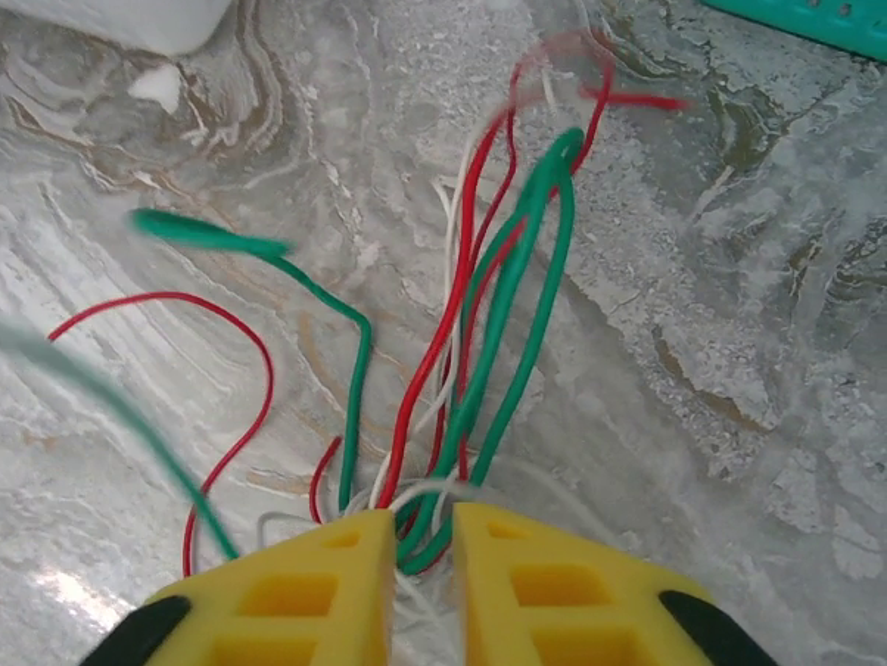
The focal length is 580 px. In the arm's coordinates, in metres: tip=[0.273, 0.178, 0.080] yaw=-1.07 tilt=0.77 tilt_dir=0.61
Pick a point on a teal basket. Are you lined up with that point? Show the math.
Teal basket: pixel (825, 2)
Spot straight below the gripper: (448, 523)
Error right in the picture ≈ 0.114 m
Error up in the picture ≈ 0.137 m
Picture right, in the arm's axes = (cos(yaw), sin(yaw)) = (cos(-1.07), sin(-1.07)) = (0.480, -0.877)
Picture up, in the arm's axes = (-sin(yaw), cos(yaw)) = (0.877, 0.480)
Move = error right · picture right + error up · picture up = 0.114 · (0.480, -0.877) + 0.137 · (0.877, 0.480) = (0.175, -0.034) m
Target = tip + move = (0.273, 0.178) + (0.175, -0.034) = (0.448, 0.144) m
Length of the move = √(0.175² + (-0.034)²) = 0.178 m
Lined up (within 0.02 m)? 0.178 ≥ 0.02, so no
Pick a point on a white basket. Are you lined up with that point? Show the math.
White basket: pixel (158, 6)
Spot straight below the gripper: (448, 523)
Error right in the picture ≈ -0.082 m
Error up in the picture ≈ 0.153 m
Picture right, in the arm's axes = (cos(yaw), sin(yaw)) = (cos(-1.07), sin(-1.07)) = (0.480, -0.877)
Picture up, in the arm's axes = (-sin(yaw), cos(yaw)) = (0.877, 0.480)
Move = error right · picture right + error up · picture up = -0.082 · (0.480, -0.877) + 0.153 · (0.877, 0.480) = (0.095, 0.145) m
Target = tip + move = (0.273, 0.178) + (0.095, 0.145) = (0.368, 0.323) m
Length of the move = √(0.095² + 0.145²) = 0.173 m
Lined up (within 0.02 m)? 0.173 ≥ 0.02, so no
